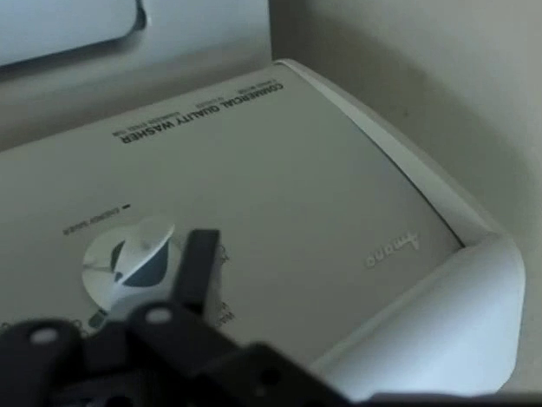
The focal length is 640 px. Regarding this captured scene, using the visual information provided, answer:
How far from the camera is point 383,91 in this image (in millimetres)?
415

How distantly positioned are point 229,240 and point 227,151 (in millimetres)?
51

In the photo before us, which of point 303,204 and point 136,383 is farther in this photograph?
point 303,204

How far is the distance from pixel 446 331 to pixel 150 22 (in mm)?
207

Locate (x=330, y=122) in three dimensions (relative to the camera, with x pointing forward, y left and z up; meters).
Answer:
(0.331, -0.031, 0.042)

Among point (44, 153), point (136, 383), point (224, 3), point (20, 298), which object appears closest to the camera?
point (136, 383)

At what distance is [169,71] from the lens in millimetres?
341

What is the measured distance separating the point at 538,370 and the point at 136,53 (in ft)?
1.03

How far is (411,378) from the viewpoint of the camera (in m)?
0.24

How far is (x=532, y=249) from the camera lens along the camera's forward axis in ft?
1.24

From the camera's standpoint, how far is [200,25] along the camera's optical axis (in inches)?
13.58

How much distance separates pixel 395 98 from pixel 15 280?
270 mm

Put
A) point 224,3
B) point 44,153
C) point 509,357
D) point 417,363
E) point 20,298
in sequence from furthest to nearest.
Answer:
1. point 224,3
2. point 509,357
3. point 44,153
4. point 417,363
5. point 20,298

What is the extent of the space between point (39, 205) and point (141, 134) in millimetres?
60

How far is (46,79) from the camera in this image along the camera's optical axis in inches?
11.74

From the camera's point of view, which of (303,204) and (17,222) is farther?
(303,204)

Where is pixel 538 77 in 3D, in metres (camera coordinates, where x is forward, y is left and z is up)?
(0.335, -0.141, 0.067)

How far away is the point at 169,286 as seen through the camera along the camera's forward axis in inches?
9.35

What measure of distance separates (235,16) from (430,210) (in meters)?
0.15

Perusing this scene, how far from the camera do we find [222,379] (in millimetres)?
91

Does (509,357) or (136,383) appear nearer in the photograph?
(136,383)

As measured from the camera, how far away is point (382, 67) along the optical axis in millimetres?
409

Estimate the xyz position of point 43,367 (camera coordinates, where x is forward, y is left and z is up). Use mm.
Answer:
(100, 35, -26)
